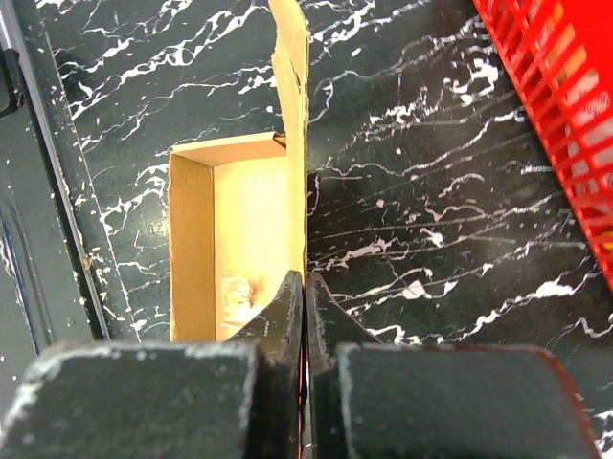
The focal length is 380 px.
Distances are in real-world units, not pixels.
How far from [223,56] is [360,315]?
0.278m

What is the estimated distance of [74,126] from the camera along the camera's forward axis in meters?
0.387

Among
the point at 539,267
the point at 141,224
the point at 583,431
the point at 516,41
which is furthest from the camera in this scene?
the point at 141,224

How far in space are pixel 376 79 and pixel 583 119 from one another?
0.168m

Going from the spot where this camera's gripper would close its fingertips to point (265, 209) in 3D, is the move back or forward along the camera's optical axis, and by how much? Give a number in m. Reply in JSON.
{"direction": "forward", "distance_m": 0.178}

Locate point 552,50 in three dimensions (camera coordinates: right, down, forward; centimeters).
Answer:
(15.6, -11.8, 23.9)

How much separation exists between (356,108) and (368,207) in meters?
0.092

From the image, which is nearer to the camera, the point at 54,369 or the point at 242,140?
the point at 54,369

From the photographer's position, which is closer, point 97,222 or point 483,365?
point 483,365

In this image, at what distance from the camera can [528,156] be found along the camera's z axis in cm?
31.3

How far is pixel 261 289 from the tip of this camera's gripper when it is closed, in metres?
0.186

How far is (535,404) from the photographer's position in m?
0.031

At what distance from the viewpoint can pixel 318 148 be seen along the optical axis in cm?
34.2

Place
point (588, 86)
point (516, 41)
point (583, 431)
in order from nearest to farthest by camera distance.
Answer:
point (583, 431) < point (588, 86) < point (516, 41)

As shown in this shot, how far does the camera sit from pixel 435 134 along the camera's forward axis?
327mm

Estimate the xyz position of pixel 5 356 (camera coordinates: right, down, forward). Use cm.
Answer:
(-30.3, 12.2, 36.8)

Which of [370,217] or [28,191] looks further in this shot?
[28,191]

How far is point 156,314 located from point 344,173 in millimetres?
219

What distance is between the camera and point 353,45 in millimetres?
345

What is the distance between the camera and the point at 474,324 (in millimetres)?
308

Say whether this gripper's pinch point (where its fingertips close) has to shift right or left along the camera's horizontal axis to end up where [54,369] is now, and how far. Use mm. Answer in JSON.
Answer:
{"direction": "left", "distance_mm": 21}

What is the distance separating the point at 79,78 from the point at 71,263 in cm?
19.3

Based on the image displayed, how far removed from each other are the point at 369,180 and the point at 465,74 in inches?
4.95

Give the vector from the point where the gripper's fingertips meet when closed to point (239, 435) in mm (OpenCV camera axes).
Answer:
(-4, -2, -116)

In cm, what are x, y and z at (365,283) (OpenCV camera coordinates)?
(4.8, 4.3, 32.5)

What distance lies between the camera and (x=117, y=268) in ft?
1.195

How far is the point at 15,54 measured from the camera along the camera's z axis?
1.329ft
